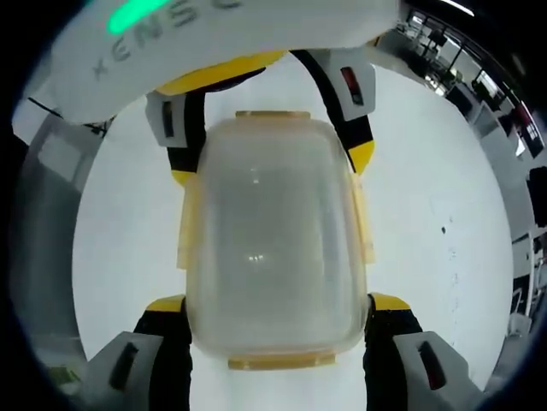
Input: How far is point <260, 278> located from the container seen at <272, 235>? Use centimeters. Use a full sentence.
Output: As the crow flies, point <260, 278> to the container seen at <272, 235> is 3 centimeters.
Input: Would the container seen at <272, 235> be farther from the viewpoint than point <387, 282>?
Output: Nope.
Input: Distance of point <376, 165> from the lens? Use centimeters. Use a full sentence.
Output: The range from the camera to point <376, 165> is 21 centimeters.
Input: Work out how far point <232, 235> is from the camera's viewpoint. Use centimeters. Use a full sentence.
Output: Relative to the camera, point <232, 235> sits at a depth of 11 centimeters.
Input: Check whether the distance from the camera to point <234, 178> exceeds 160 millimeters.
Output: Nope.
